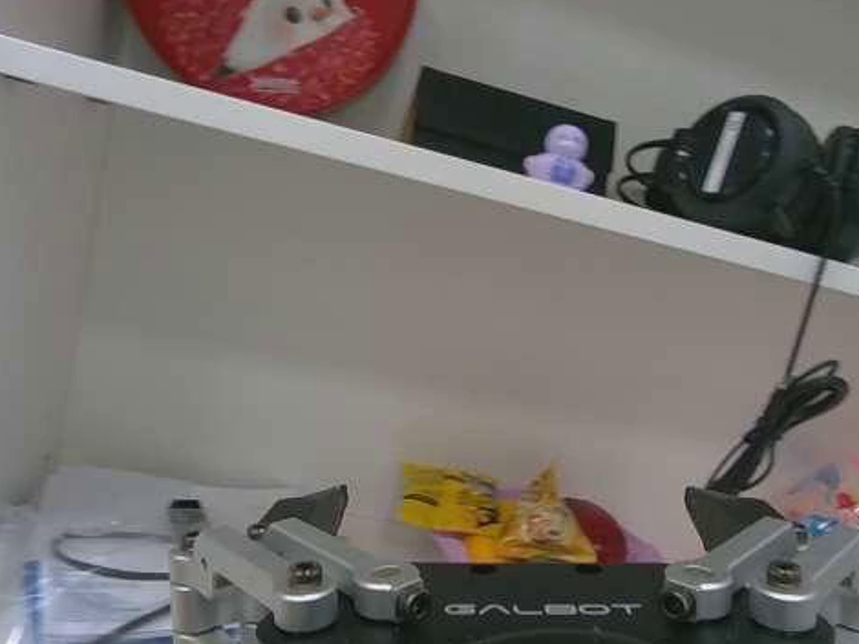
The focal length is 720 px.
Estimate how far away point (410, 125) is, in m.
0.546
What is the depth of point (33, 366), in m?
0.536
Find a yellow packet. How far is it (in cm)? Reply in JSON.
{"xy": [445, 500], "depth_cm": 61.8}
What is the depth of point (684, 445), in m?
0.760
